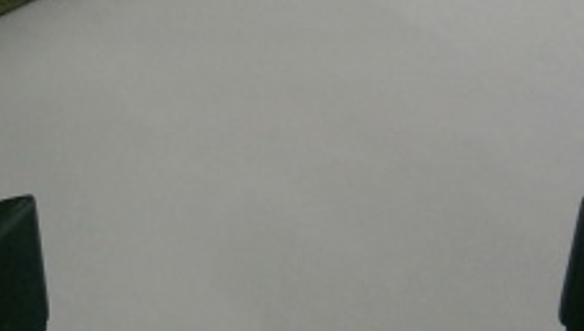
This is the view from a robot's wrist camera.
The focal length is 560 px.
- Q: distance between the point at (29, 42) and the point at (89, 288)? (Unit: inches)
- 7.4in
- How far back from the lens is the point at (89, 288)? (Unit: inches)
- 9.8in
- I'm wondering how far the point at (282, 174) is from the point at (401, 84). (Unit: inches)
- 3.5in
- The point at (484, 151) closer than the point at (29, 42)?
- yes
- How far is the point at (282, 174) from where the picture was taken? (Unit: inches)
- 11.2in
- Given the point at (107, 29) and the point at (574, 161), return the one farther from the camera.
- the point at (107, 29)
